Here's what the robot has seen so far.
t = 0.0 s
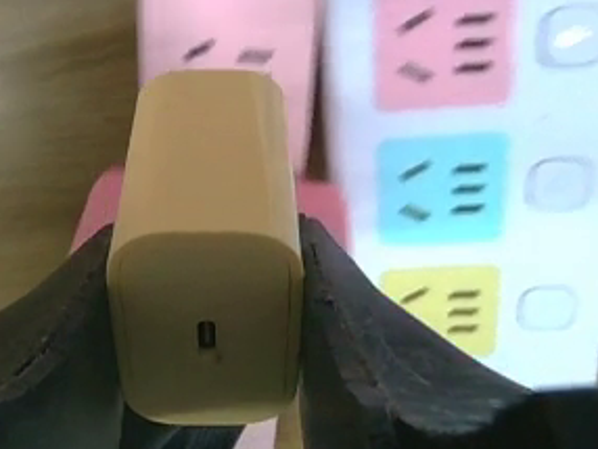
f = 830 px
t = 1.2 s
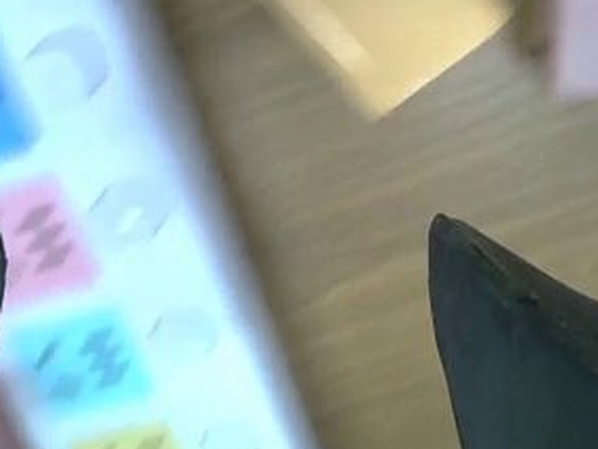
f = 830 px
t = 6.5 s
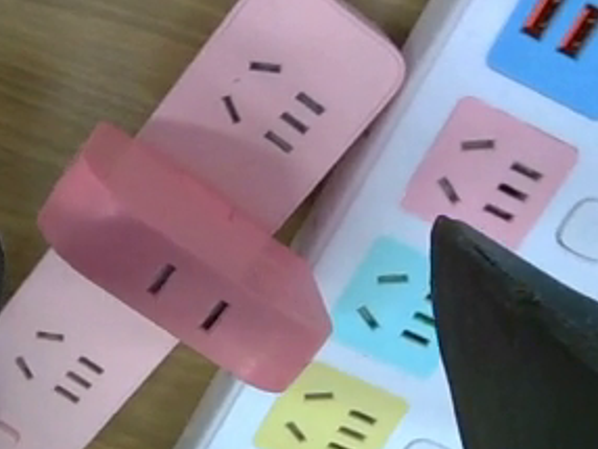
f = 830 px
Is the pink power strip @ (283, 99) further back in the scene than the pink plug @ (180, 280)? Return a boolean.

True

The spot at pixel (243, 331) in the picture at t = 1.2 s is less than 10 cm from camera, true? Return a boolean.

False

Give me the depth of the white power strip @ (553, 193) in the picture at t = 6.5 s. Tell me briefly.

Maybe 20.9 cm.

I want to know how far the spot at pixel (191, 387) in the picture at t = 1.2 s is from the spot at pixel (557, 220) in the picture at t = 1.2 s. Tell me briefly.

Roughly 11.8 cm in a straight line.

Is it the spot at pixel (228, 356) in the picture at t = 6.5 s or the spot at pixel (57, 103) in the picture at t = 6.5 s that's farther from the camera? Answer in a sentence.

It would be the spot at pixel (57, 103) in the picture at t = 6.5 s.

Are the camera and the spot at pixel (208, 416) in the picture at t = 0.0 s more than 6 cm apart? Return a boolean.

True

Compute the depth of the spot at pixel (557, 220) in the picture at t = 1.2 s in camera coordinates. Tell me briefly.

Approximately 25.3 cm.

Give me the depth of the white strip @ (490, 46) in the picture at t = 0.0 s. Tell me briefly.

20.0 cm.

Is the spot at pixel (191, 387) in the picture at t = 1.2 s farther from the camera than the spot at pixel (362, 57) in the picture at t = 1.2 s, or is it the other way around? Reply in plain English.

Looks like the spot at pixel (191, 387) in the picture at t = 1.2 s.

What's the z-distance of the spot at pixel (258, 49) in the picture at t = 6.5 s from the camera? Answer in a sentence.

The camera is 19.5 cm from the spot at pixel (258, 49) in the picture at t = 6.5 s.

